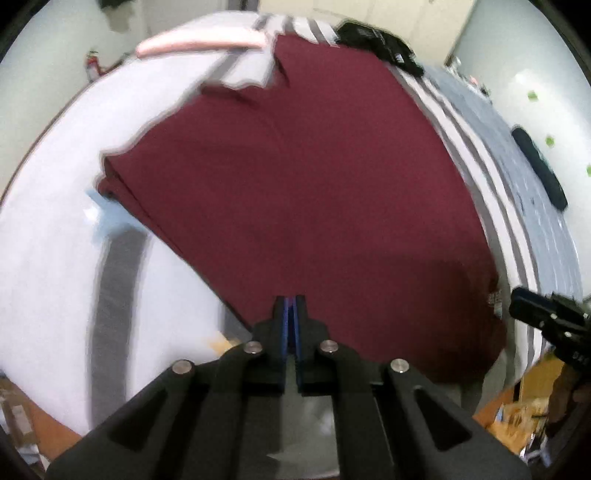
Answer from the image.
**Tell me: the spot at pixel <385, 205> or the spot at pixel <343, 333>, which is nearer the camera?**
The nearer one is the spot at pixel <343, 333>.

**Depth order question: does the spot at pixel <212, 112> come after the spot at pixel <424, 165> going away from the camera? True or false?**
false

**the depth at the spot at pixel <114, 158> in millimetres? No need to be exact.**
Depth: 153 millimeters.

